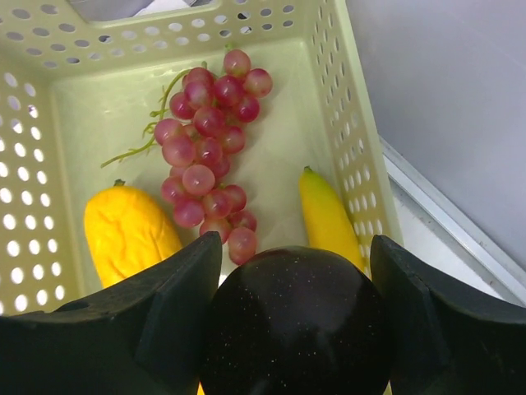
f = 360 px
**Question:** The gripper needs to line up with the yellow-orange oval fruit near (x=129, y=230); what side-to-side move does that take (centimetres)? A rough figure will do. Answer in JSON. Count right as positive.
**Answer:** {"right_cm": -10}

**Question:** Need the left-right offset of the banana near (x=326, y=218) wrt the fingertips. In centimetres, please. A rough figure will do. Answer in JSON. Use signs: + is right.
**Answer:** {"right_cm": 2}

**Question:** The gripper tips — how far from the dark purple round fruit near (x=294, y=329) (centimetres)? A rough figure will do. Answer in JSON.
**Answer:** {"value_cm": 6}

